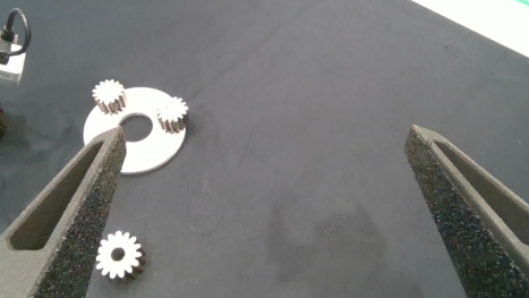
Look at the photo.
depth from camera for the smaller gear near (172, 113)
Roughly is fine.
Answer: 49 centimeters.
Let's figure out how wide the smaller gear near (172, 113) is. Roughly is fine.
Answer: 4 centimeters.
